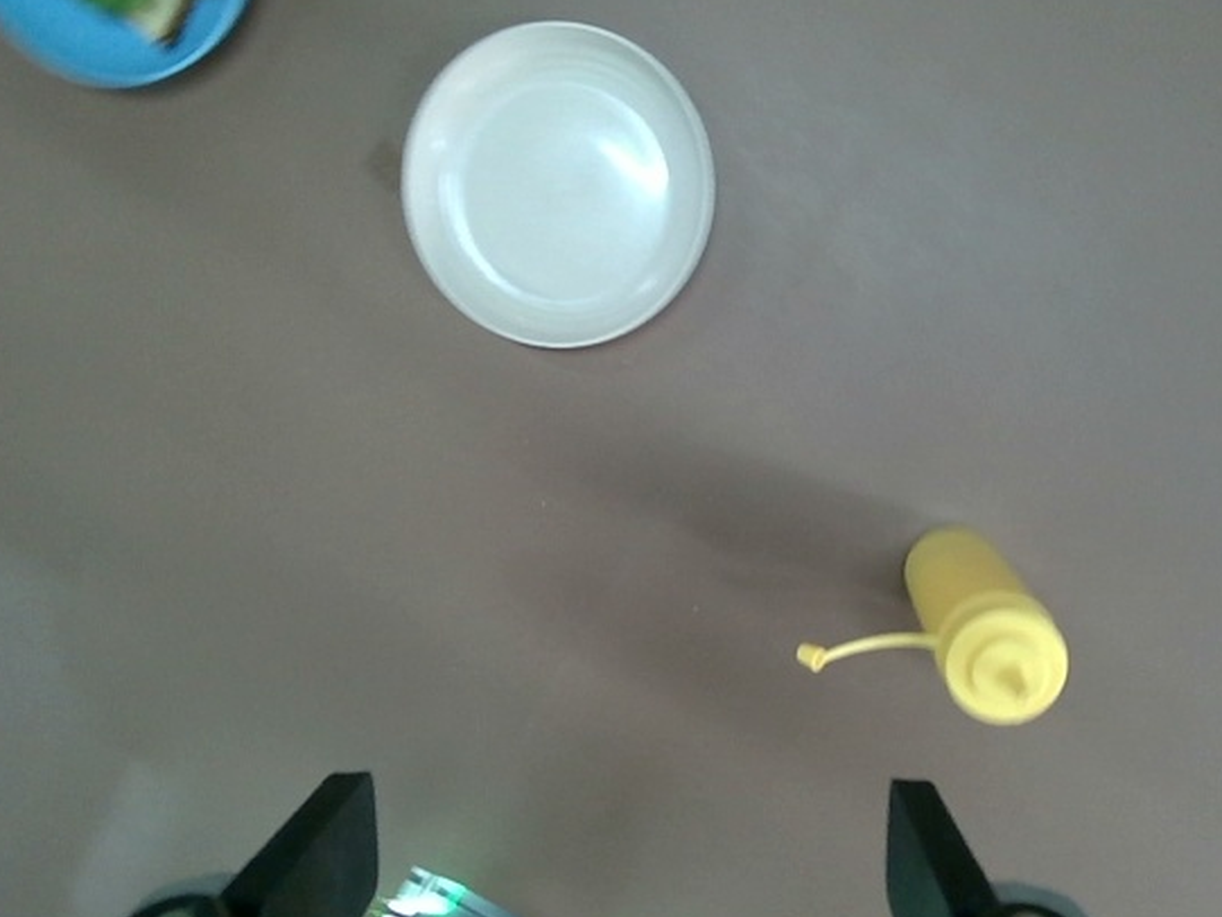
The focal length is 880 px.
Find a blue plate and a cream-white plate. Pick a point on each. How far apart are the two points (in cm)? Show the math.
Blue plate: at (71, 37), depth ≈ 57.0 cm
Cream-white plate: at (559, 184), depth ≈ 57.3 cm
Gap in the image plane ≈ 33.5 cm
Depth gap = 57.3 - 57.0 = 0.3 cm
Straight-line distance = √(gap in the image plane² + depth gap²) = √(33.5² + 0.3²) = 33.5 cm
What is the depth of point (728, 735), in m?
0.65
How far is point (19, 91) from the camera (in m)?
0.60
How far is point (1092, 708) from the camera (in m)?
0.62
